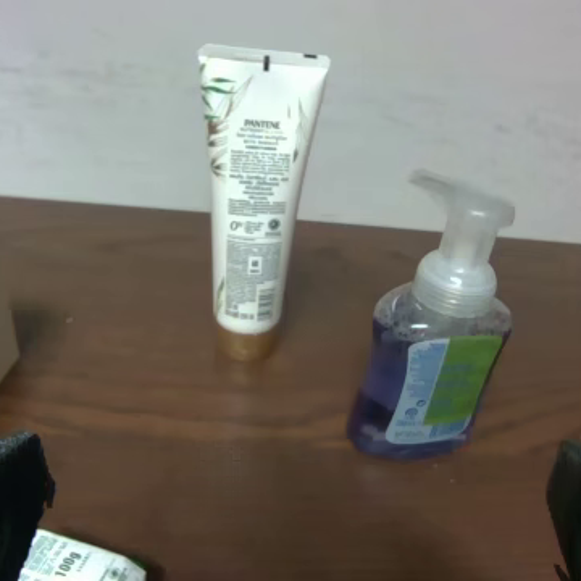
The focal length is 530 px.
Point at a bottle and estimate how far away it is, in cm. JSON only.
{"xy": [441, 315], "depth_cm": 27.2}
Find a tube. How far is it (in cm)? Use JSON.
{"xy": [260, 83], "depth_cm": 30.4}
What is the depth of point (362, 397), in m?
0.314
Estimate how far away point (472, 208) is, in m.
0.260
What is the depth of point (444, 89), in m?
0.557
